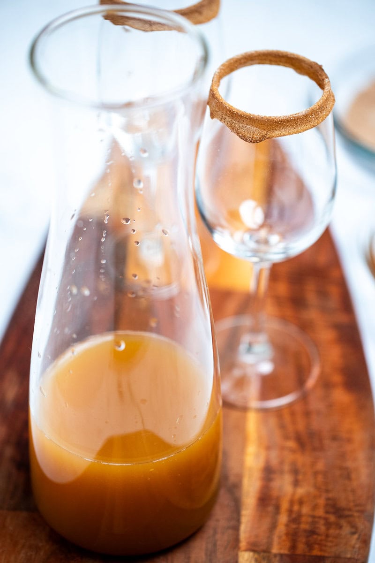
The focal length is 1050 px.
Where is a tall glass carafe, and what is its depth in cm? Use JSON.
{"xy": [124, 288], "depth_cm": 48.8}
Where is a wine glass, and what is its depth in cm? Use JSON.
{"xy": [266, 208], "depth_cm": 57.0}
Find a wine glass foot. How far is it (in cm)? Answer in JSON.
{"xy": [264, 363], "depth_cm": 65.5}
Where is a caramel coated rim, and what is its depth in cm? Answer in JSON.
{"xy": [266, 122], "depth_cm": 47.3}
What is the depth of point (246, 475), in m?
0.564
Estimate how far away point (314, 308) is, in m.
0.684
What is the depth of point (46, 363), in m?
0.503
